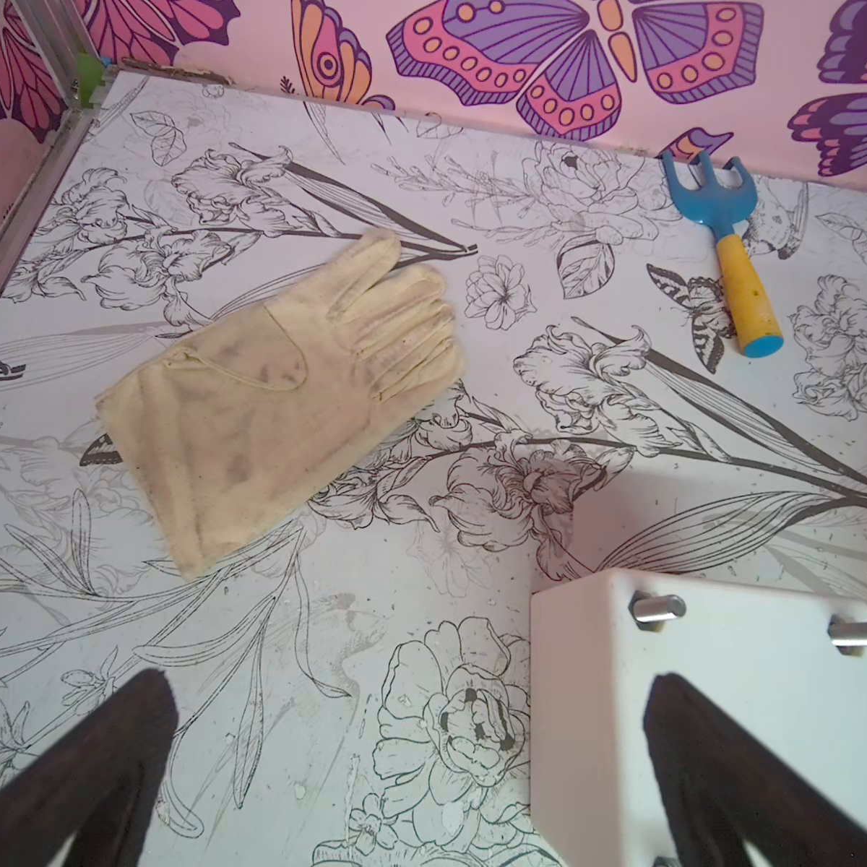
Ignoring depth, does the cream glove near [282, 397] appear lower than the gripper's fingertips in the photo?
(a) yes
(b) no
b
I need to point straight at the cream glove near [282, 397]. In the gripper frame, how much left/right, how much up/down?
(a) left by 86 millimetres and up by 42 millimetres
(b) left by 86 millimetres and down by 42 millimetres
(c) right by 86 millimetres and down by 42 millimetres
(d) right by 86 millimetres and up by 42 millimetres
b
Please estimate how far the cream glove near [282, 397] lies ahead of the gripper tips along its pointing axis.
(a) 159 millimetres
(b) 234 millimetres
b
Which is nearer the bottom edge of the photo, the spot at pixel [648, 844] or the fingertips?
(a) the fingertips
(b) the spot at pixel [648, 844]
b
